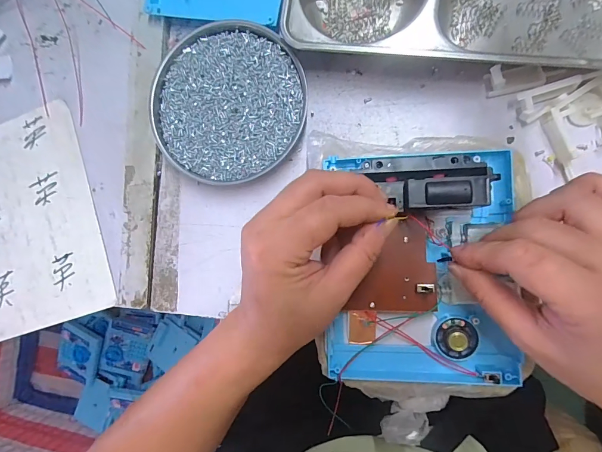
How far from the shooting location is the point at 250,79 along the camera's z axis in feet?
0.980

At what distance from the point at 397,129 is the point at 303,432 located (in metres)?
0.300

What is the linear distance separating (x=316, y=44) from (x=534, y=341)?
0.801 feet

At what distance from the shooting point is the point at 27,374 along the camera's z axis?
3.561 feet

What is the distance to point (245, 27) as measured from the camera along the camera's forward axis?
0.965 feet

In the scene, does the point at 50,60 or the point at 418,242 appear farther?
the point at 50,60

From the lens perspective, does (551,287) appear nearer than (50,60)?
Yes

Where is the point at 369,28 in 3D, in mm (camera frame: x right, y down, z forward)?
(57, -166, 290)

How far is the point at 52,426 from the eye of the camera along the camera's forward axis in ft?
3.328

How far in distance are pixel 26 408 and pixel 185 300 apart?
1.172m

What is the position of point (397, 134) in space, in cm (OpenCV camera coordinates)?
(8.2, -7.8, 29.3)

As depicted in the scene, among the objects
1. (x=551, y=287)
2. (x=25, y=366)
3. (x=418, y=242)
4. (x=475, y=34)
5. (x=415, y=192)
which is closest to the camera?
(x=551, y=287)

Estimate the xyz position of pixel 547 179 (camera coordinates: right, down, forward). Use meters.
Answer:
(0.195, -0.037, 0.272)

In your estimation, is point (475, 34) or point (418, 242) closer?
point (418, 242)

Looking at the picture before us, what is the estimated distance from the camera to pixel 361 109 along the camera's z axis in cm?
29.8

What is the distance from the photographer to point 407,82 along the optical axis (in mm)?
292

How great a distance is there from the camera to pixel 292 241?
183 mm

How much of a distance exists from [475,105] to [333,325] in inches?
8.39

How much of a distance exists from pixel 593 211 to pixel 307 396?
28.8cm

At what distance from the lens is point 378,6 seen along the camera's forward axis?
0.291 meters

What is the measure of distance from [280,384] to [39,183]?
318 mm

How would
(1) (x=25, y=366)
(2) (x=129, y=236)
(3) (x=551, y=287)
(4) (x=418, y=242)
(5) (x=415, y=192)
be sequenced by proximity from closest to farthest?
(3) (x=551, y=287) < (5) (x=415, y=192) < (4) (x=418, y=242) < (2) (x=129, y=236) < (1) (x=25, y=366)

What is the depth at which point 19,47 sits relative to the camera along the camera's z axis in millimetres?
347
